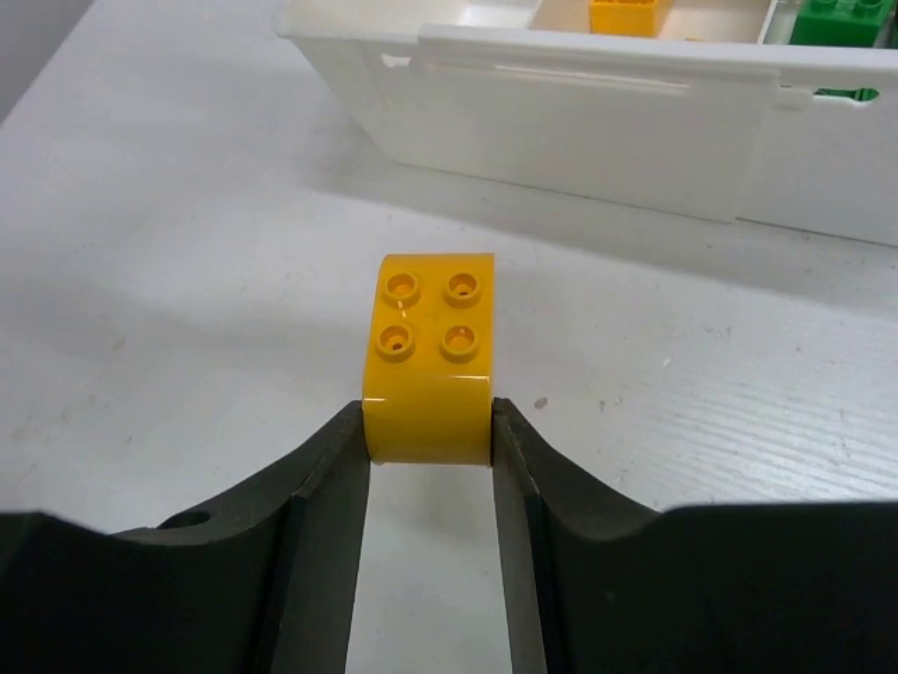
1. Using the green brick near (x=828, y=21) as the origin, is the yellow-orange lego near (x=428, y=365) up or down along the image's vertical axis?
down
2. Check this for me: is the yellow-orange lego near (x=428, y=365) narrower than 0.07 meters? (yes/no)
yes
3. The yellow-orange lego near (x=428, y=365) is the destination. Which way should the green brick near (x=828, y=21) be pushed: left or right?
left
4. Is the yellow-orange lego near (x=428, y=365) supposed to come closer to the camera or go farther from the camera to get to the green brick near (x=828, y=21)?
farther
